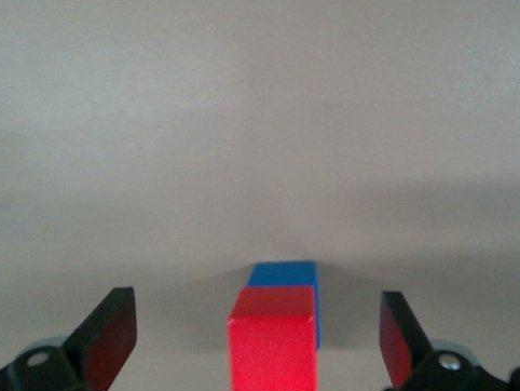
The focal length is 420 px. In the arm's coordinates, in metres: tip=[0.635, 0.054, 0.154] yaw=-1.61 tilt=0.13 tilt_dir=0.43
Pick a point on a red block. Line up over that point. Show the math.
Red block: at (271, 324)
Spot straight below the gripper: (286, 226)
Error right in the image ≈ -0.003 m
Error up in the image ≈ -0.035 m
Image right, in the arm's axes = (cos(yaw), sin(yaw)) = (cos(-1.61), sin(-1.61)) = (-0.039, -0.999)
Image up, in the arm's axes = (-sin(yaw), cos(yaw)) = (0.999, -0.039)
Move = error right * image right + error up * image up = -0.003 * (-0.039, -0.999) + (-0.035) * (0.999, -0.039) = (-0.035, 0.004) m
New position = tip + move = (0.635, 0.054) + (-0.035, 0.004) = (0.600, 0.058) m
Distance to move = sqrt((-0.035)^2 + 0.004^2) = 0.035 m
Lined up before moving (within 0.02 m)? 0.035 >= 0.02, so no
